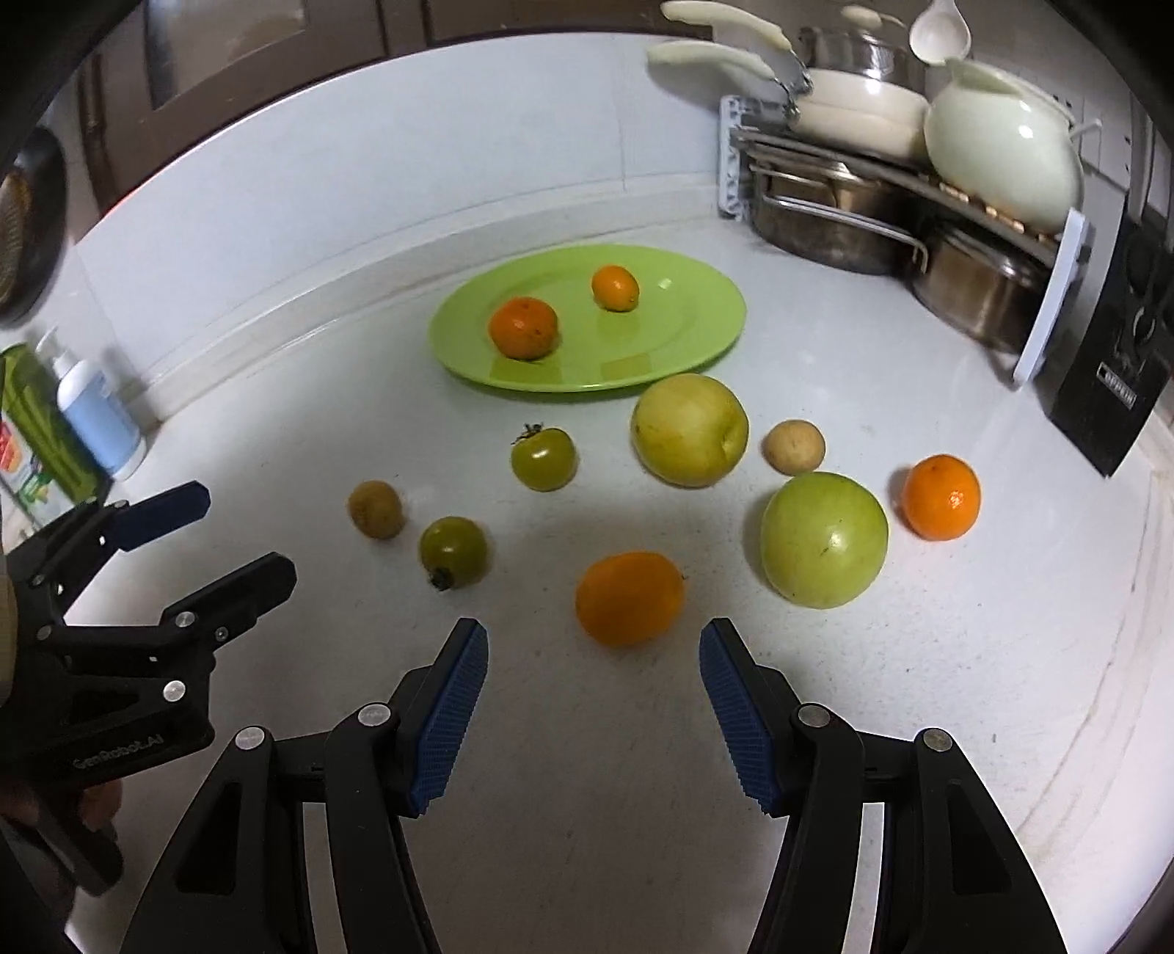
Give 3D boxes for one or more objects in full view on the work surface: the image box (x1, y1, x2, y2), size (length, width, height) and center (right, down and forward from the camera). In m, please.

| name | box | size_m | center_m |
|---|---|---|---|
| green apple | [761, 472, 889, 609] | [0.046, 0.037, 0.047] | [0.083, 0.029, 0.148] |
| green tomato | [418, 516, 488, 591] | [0.027, 0.023, 0.024] | [-0.053, 0.033, 0.176] |
| green apple | [631, 374, 749, 487] | [0.047, 0.034, 0.045] | [0.044, -0.013, 0.192] |
| small brown fruit | [347, 481, 406, 539] | [0.022, 0.021, 0.023] | [-0.098, 0.017, 0.196] |
| green tomato | [511, 425, 578, 492] | [0.029, 0.021, 0.025] | [-0.019, -0.005, 0.206] |

